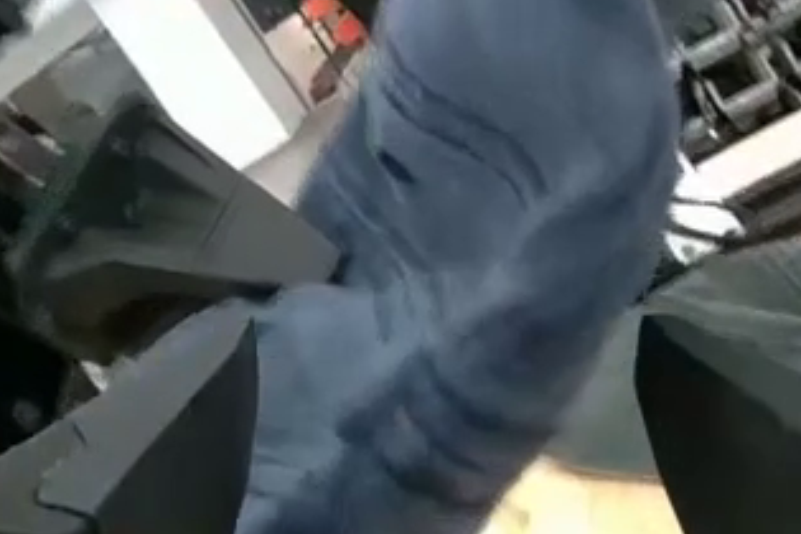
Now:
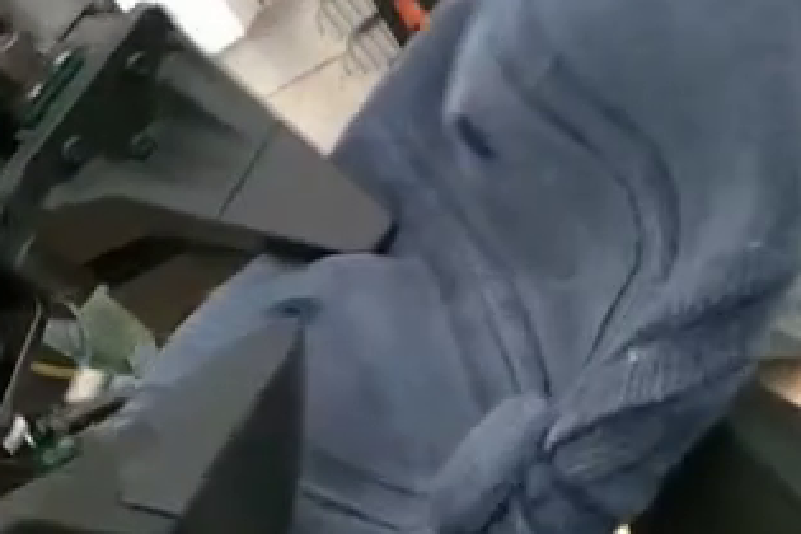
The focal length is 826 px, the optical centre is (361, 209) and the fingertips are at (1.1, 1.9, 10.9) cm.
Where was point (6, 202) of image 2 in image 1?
[20, 277]
